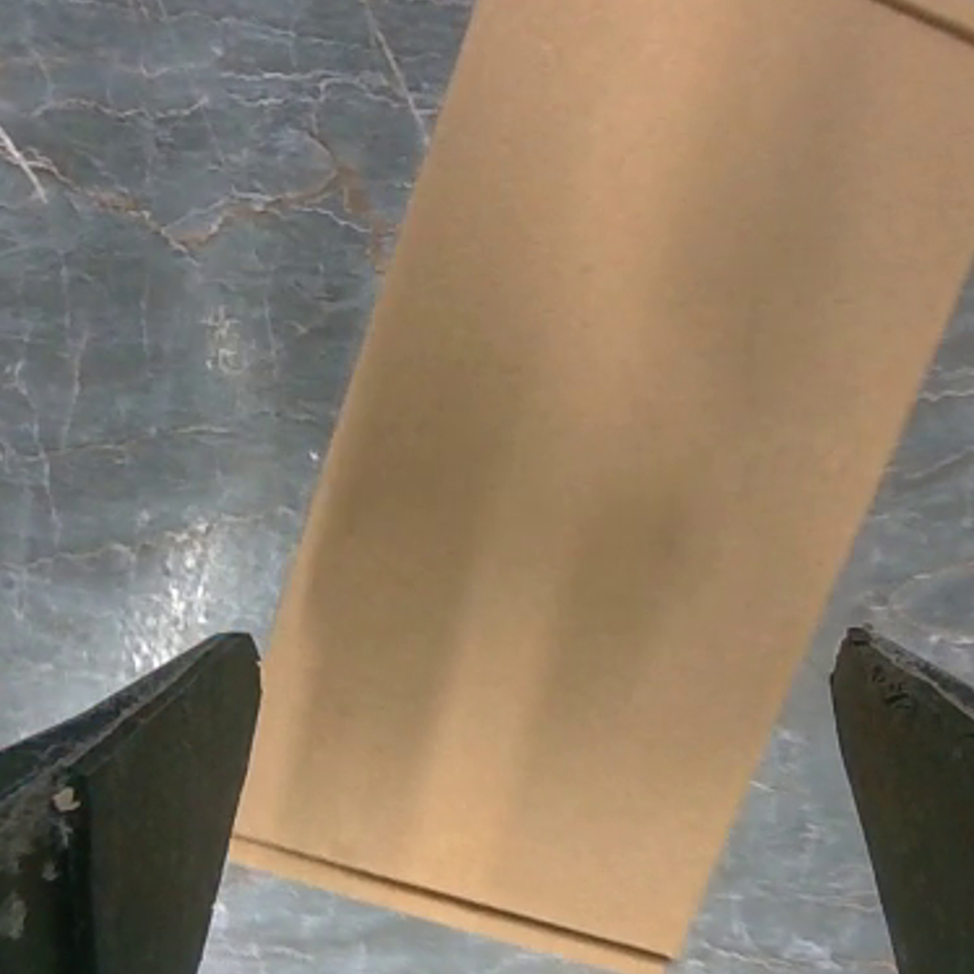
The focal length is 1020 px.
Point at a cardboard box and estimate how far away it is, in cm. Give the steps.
Pixel: (727, 134)
Edges: (368, 338), (869, 506)
Apparent size = √((869 − 368)² + (506 − 338)²) = 528 px
Physical size ≈ 9.0 cm
Depth = focal length × physical size / apparent size = 1020 × 9.0 / 528 = 17.4 cm
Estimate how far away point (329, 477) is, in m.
0.171
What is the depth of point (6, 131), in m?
0.206
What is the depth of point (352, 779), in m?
0.181
